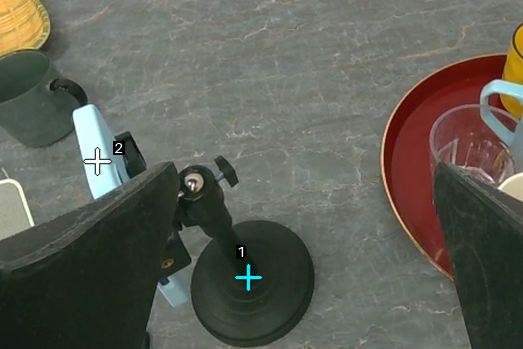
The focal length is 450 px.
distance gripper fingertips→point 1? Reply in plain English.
It's 281 millimeters.

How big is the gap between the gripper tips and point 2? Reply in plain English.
Close to 127 millimeters.

